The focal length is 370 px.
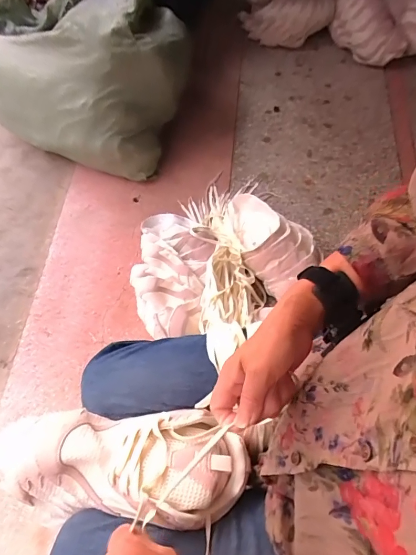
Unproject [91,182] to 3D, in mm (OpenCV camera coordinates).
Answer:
(-383, -310, 1205)

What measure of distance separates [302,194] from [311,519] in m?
1.002

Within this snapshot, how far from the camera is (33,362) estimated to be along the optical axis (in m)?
0.918

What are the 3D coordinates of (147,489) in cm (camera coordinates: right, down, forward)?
(-6.2, 21.6, 37.2)

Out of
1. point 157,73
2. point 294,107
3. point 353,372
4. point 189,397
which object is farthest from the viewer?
point 294,107

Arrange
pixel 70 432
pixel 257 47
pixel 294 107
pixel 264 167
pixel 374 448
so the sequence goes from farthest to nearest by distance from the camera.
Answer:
1. pixel 257 47
2. pixel 294 107
3. pixel 264 167
4. pixel 70 432
5. pixel 374 448

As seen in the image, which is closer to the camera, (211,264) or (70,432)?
(70,432)

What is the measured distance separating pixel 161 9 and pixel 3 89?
512 millimetres

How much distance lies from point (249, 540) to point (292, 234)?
0.709 meters

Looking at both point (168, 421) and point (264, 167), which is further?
point (264, 167)

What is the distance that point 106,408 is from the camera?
1.502 ft

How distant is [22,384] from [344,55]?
164.6 cm

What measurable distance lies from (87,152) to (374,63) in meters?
1.179

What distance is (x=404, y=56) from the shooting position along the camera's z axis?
1.451 meters

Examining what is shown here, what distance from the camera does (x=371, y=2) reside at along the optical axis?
4.564 feet

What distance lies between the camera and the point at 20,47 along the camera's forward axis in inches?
37.95

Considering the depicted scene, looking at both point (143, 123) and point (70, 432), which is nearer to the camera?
point (70, 432)

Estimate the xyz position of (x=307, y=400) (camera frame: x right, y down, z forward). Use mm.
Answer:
(91, 113, 338)

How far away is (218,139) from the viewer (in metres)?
1.263

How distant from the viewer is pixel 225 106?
4.331 ft

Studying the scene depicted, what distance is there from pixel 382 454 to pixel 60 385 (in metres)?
0.816

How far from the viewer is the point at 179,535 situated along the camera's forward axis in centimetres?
37.7

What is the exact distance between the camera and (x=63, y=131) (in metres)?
1.021
